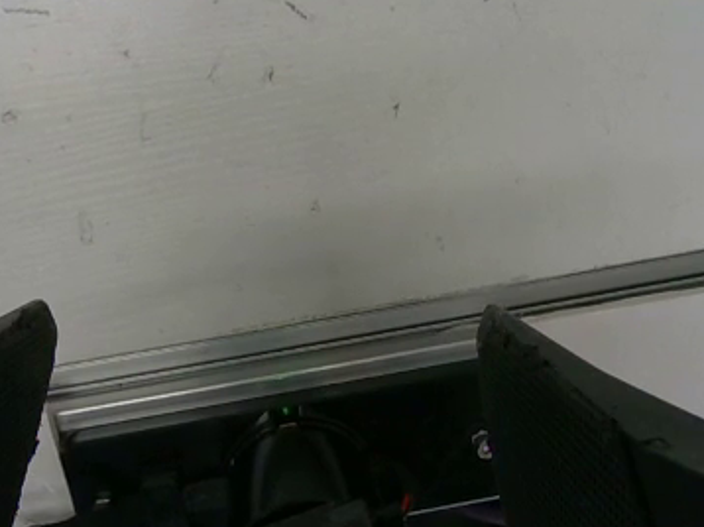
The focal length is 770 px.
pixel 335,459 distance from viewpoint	31 centimetres
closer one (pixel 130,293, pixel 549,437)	Pixel 549,437
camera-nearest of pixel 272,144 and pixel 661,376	Pixel 272,144
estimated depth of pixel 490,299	34 centimetres
